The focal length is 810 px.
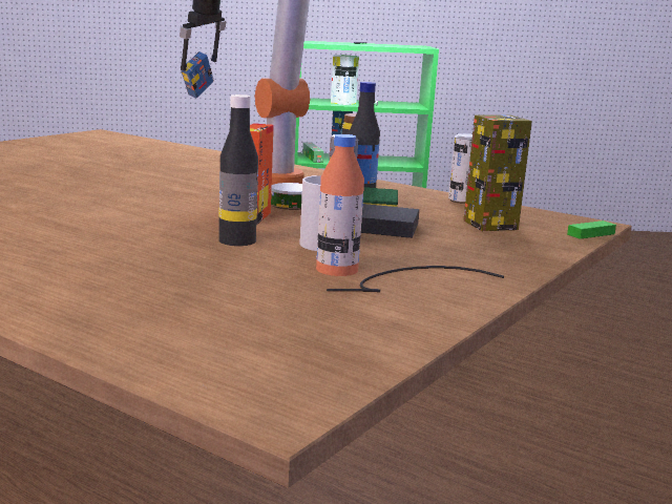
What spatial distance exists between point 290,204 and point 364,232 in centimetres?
19.1

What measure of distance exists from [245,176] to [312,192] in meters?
0.11

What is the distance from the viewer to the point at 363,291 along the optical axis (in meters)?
1.10

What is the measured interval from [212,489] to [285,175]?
3.234 feet

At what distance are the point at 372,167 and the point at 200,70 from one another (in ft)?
2.12

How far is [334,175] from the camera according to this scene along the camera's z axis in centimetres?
112.5

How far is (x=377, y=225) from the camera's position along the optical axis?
1.38 metres

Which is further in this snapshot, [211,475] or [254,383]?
[211,475]

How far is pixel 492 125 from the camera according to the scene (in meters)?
1.39

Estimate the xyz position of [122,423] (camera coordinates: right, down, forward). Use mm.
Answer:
(-661, 531, 2484)

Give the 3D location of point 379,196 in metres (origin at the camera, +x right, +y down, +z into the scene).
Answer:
(0.081, -0.102, 1.513)

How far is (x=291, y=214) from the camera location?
1.48 metres

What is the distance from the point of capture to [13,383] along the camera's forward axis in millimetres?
2689

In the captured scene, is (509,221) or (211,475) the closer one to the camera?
(509,221)

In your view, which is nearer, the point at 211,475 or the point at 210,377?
the point at 210,377

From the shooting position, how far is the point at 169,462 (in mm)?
2293

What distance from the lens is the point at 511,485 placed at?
90.55 inches
